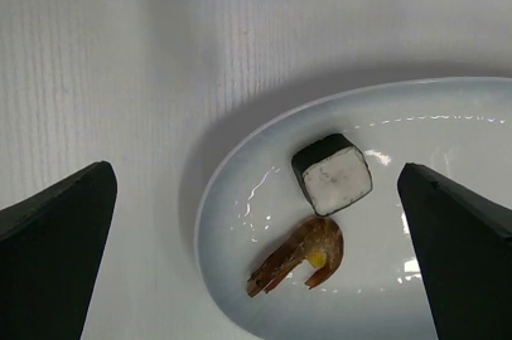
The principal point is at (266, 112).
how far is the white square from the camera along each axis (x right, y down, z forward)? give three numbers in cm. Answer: (4.5, 4.1, 30.5)
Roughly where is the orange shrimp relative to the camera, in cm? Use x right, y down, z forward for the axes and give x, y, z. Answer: (2.2, 9.6, 32.7)
